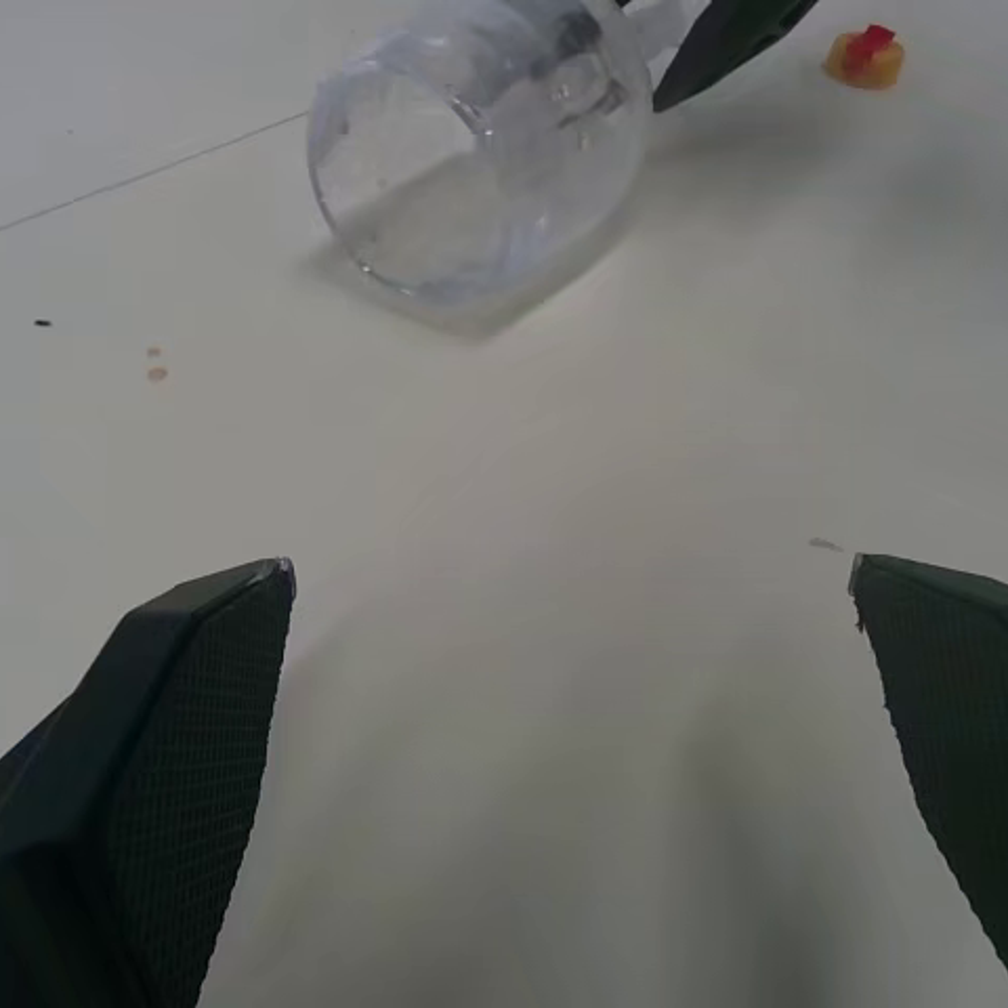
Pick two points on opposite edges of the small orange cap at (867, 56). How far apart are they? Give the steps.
Physical span ≈ 2.7 cm
Edges: (833, 47), (902, 66)
Span in the image = sqrt((902 - 833)^2 + (66 - 47)^2) = 72 px
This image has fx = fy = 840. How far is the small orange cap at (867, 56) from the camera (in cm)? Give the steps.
Distance = focal length * physical span / span in the image = 840 * 2.7 / 72 = 31.5 cm
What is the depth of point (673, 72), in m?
0.241
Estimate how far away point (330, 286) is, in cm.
21.7
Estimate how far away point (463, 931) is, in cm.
11.2
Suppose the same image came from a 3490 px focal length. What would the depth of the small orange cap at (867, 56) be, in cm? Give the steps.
Distance = focal length * physical span / span in the image = 3490 * 2.7 / 72 = 130.9 cm
